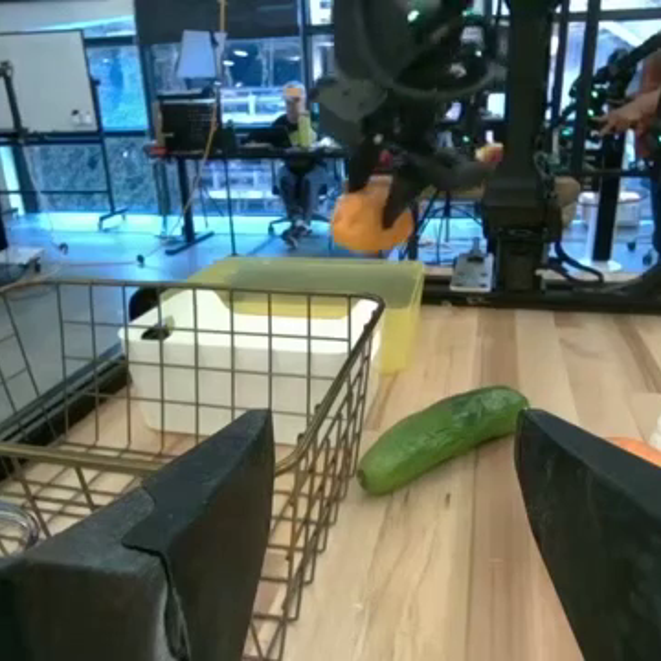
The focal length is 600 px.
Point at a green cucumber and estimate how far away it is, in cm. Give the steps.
Location: (470, 419)
Edges: (427, 409), (452, 458)
Size in pixels = √((452 − 427)² + (458 − 409)²) = 55 px
True size ≈ 3.8 cm
Depth = focal length × true size / size in pixels = 600 × 3.8 / 55 = 41.5 cm
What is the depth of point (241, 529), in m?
0.083
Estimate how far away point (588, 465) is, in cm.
8.0
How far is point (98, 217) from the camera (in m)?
4.431
